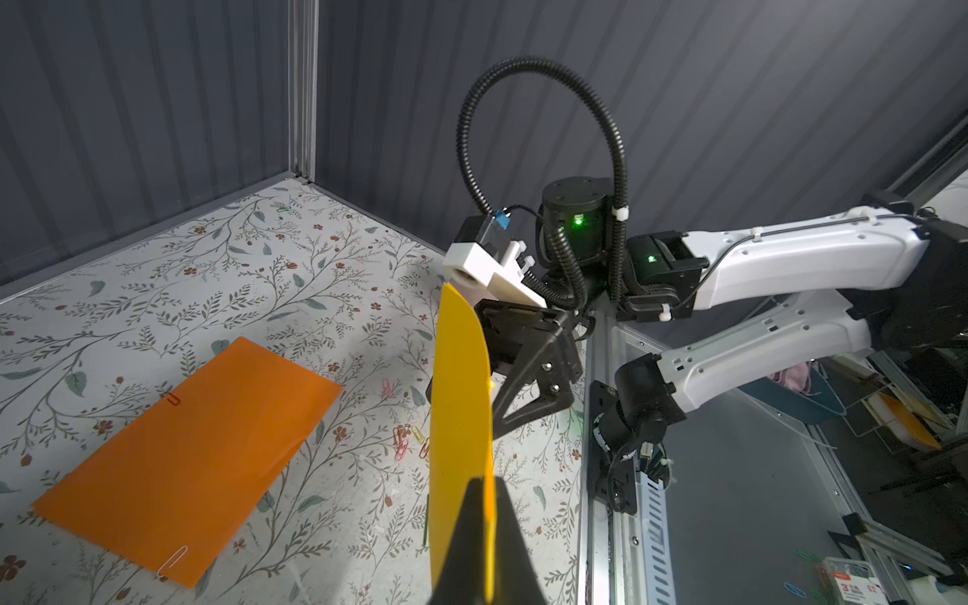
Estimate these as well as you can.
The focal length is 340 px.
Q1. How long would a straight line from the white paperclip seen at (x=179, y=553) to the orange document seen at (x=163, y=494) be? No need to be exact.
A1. 5 centimeters.

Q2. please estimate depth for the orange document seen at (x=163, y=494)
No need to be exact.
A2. 31 centimeters.

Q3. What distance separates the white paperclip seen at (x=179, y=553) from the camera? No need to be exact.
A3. 29 centimeters.

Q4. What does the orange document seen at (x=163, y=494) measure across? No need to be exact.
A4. 15 centimeters.

